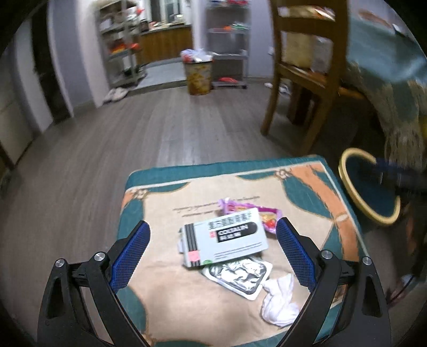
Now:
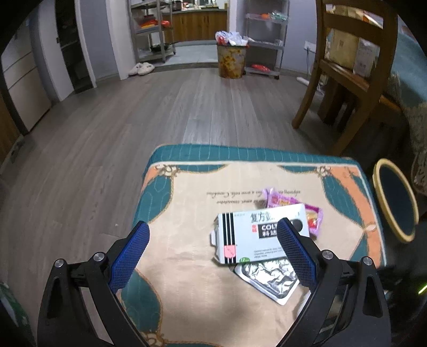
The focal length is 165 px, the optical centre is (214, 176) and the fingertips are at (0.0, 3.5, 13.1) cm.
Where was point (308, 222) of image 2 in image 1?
[267, 223]
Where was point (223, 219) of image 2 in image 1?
[186, 229]
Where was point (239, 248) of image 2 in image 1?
[202, 252]
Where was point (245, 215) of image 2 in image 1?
[204, 223]
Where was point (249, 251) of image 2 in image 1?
[211, 254]
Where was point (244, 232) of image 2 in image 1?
[204, 238]
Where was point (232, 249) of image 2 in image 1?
[196, 254]
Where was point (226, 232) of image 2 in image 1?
[190, 240]
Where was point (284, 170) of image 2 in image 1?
[242, 179]
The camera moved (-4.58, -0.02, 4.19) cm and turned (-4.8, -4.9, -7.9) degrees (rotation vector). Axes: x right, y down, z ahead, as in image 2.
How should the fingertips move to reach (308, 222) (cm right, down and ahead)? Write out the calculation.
Match in image 1: (267, 223)
Lens distortion: too large to triangulate
Depth by eye ≈ 22.4 cm
Right of the camera ≈ 15.1 cm
Down from the camera ≈ 7.3 cm
From the fingertips = (right, down, depth) - fingertips = (15.1, 7.3, 22.4) - (0.0, 3.5, 13.1) = (15.1, 3.8, 9.3) cm
Would the fingertips close on that exact spot? no
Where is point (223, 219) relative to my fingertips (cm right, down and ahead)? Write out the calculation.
Match in image 1: (186, 229)
Lens distortion: too large to triangulate
Depth by eye ≈ 22.1 cm
Right of the camera ≈ 1.3 cm
Down from the camera ≈ 5.9 cm
From the fingertips = (right, down, depth) - fingertips = (1.3, 5.9, 22.1) - (0.0, 3.5, 13.1) = (1.3, 2.4, 9.0) cm
Would the fingertips close on that exact spot? no
